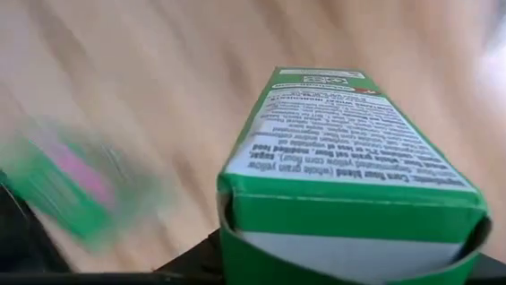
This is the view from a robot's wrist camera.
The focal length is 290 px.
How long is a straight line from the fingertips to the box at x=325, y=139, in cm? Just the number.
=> 5.2
